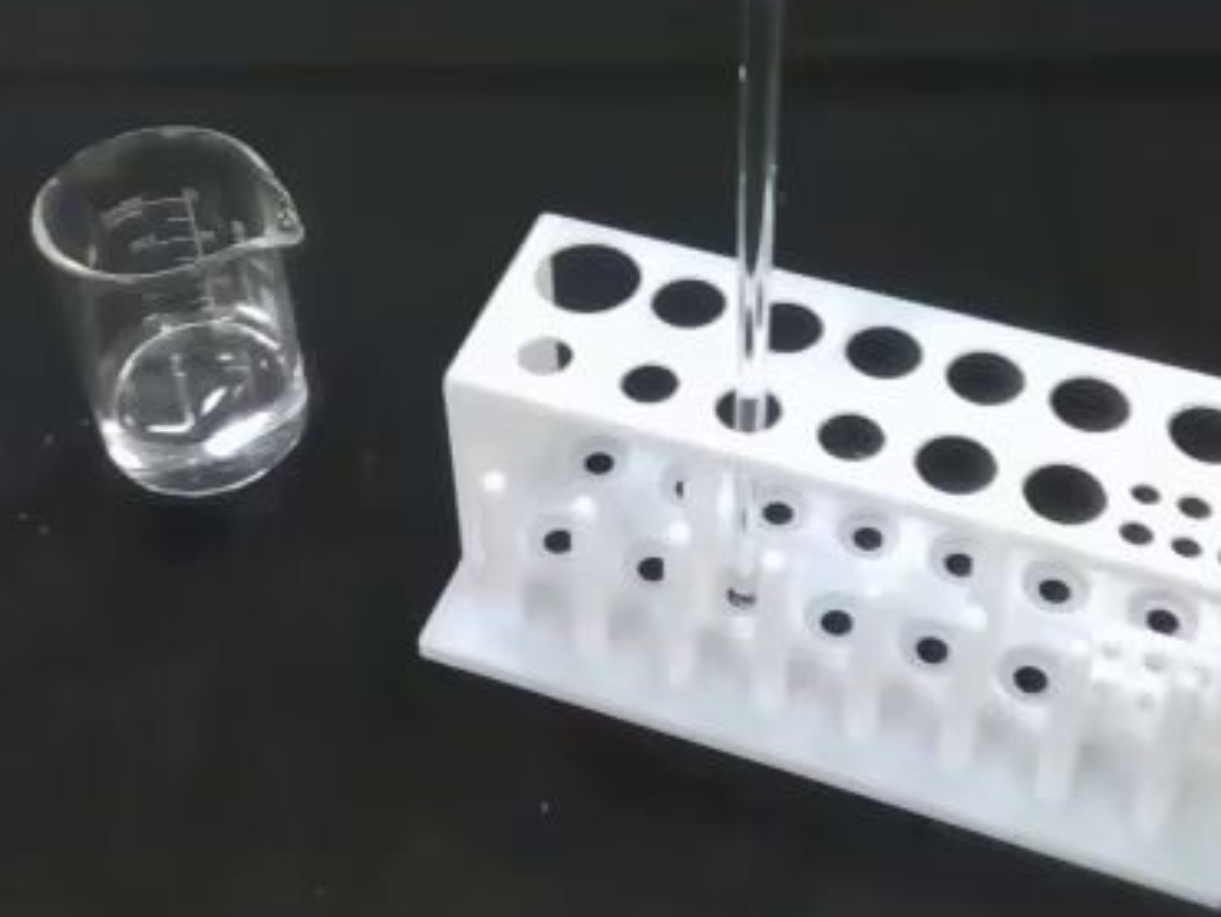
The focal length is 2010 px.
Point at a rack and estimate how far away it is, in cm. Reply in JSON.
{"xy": [886, 555], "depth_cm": 56.1}
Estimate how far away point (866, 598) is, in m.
0.52
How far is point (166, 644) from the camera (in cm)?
59.0
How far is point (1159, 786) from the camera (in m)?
0.53
